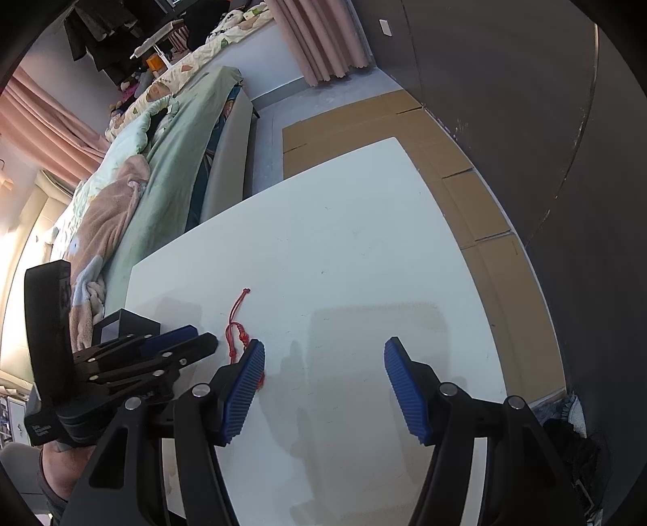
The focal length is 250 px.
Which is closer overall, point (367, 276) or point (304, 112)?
point (367, 276)

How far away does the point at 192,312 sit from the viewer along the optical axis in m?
0.24

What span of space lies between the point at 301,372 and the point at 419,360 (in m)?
0.09

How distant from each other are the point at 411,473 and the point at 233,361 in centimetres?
16.8

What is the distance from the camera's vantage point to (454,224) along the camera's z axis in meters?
0.63

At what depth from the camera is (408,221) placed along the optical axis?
0.19 meters

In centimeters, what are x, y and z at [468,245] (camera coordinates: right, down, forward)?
(39.7, -8.7, 59.4)

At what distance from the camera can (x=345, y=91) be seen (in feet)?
3.73

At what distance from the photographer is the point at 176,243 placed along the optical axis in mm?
306

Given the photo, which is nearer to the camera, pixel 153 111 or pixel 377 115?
pixel 153 111

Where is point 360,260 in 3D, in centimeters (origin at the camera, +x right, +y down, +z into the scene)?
(2.9, -1.3, 19.0)

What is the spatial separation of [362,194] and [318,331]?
0.413 feet

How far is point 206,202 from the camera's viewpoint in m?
0.64

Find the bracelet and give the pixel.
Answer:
[237,327]

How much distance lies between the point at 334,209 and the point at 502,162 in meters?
0.61

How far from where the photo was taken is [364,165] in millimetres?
227

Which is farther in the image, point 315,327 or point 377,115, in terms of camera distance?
point 377,115

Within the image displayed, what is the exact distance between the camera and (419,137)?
0.80 metres
